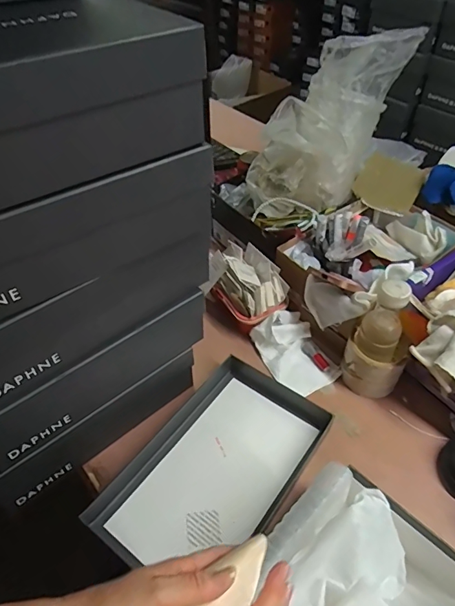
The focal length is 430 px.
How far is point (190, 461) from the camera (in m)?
0.56
